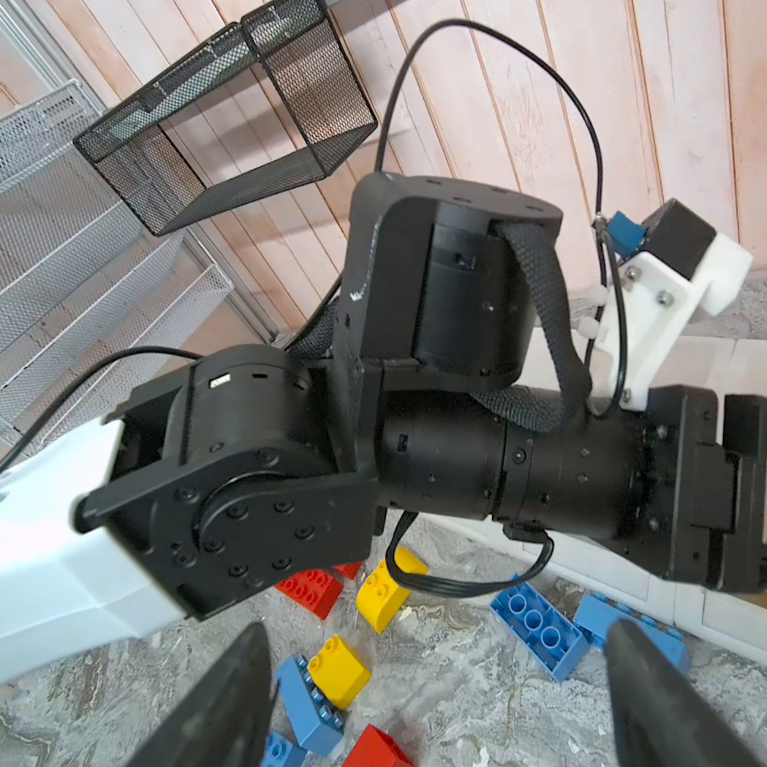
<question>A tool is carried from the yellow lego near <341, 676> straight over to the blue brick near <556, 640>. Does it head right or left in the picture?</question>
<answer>right</answer>
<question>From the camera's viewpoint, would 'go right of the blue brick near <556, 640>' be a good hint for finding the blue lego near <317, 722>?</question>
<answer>no</answer>
